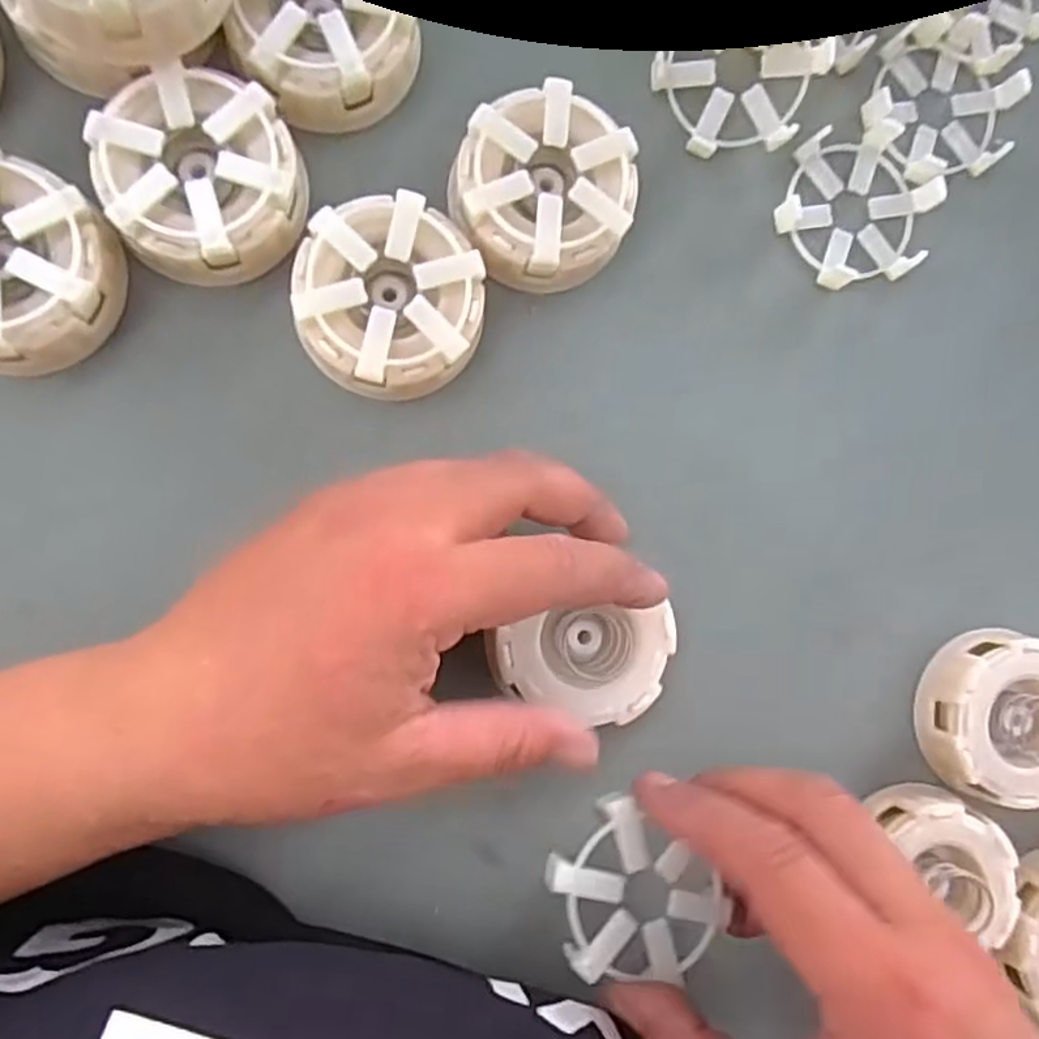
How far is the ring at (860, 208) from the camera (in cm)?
29.1
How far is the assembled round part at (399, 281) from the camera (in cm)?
26.1
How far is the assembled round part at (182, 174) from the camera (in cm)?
25.1
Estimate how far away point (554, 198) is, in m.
0.254
